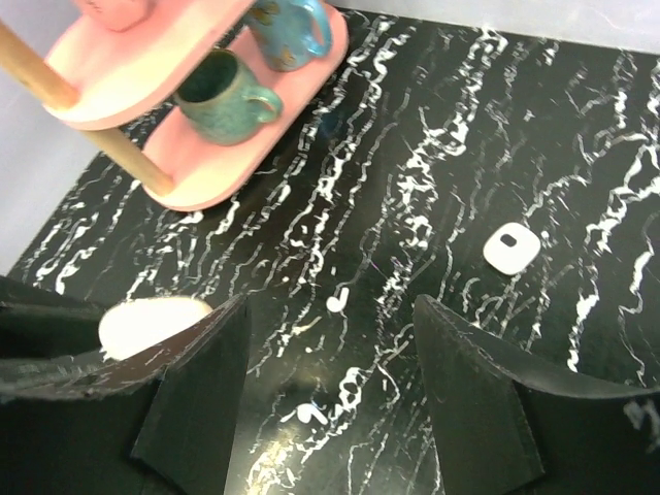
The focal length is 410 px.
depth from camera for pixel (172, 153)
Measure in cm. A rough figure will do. Roughly 57 cm.
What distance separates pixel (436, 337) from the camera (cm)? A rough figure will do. Roughly 11 cm.
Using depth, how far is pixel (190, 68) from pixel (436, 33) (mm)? Roughly 376 mm.
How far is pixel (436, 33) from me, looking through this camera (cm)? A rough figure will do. Roughly 59 cm.
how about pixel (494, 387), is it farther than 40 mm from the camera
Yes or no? Yes.
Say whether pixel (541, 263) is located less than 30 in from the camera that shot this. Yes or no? Yes.
